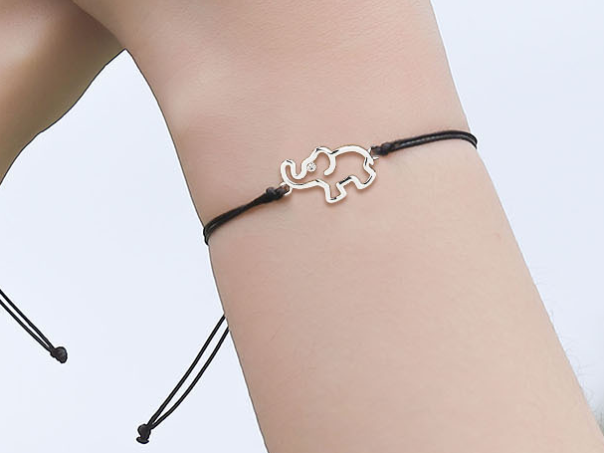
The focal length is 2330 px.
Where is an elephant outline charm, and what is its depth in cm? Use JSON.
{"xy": [321, 180], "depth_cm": 42.5}
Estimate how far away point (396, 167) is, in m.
0.426
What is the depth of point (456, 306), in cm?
40.9
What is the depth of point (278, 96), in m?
0.443
